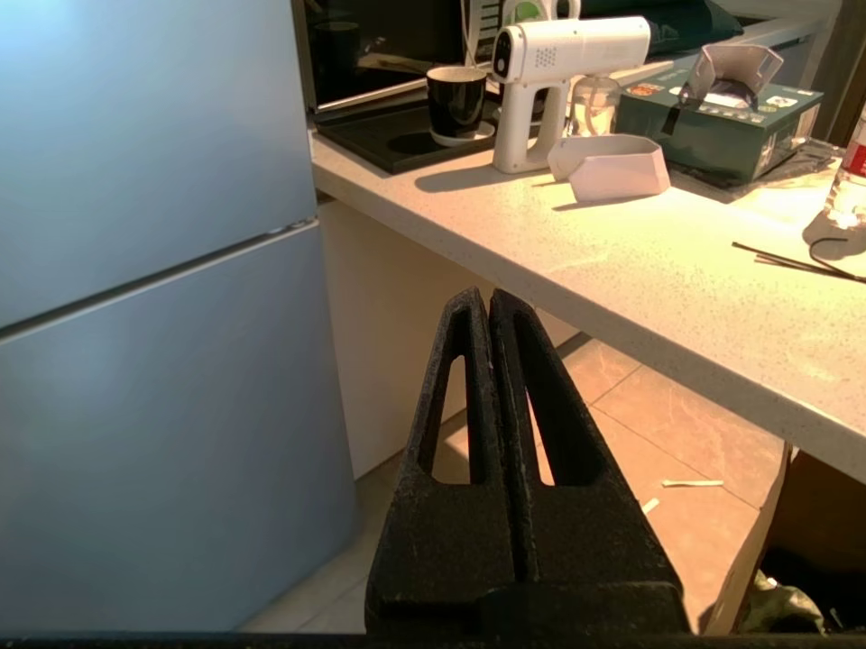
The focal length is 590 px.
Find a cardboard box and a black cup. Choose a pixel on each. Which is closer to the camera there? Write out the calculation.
Cardboard box: at (726, 138), depth ≈ 77.6 cm
Black cup: at (454, 82), depth ≈ 85.8 cm
Compare the depths: 77.6 < 85.8
Answer: cardboard box
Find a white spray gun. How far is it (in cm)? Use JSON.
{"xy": [549, 50], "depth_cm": 75.1}
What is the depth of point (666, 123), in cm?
82.2
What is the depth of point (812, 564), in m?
1.152
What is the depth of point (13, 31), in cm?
52.5
